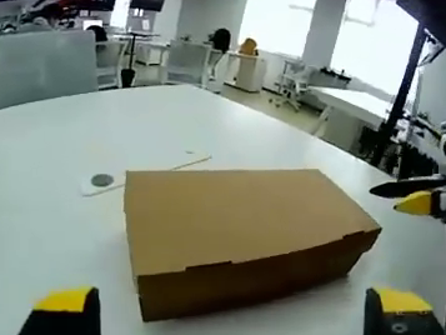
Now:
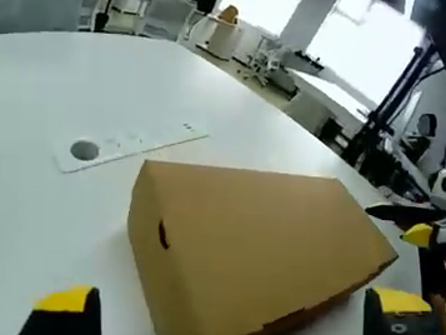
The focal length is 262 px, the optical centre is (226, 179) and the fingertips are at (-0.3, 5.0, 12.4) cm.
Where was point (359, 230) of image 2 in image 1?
[334, 205]
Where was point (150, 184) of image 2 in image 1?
[131, 190]
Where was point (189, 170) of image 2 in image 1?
[168, 175]
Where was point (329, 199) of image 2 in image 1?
[305, 184]
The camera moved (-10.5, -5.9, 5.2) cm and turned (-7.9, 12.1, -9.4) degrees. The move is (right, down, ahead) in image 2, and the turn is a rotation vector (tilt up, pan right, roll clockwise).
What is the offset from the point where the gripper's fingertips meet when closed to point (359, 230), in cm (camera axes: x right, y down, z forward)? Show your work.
Same point in image 1: (334, 205)
Lens distortion: too large to triangulate
Estimated depth ≈ 29.6 cm
Right of the camera ≈ 16.8 cm
Down from the camera ≈ 6.5 cm
Offset = (right, down, depth) - fingertips = (16.8, 6.5, 29.6) - (-0.3, 5.0, 12.4) = (17.1, 1.5, 17.2) cm
Would closing now pinch that exact spot? no
